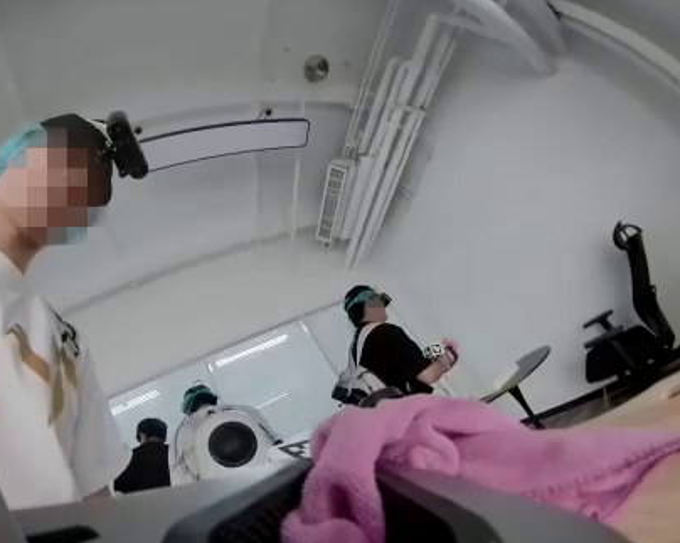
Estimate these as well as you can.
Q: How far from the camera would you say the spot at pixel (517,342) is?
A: 76.2 inches
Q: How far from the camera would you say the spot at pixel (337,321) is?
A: 109.6 inches
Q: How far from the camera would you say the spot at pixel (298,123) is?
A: 69.4 inches
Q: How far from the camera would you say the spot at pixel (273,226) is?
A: 122.5 inches
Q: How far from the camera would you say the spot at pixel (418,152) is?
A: 100.2 inches
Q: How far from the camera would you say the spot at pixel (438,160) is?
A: 93.5 inches
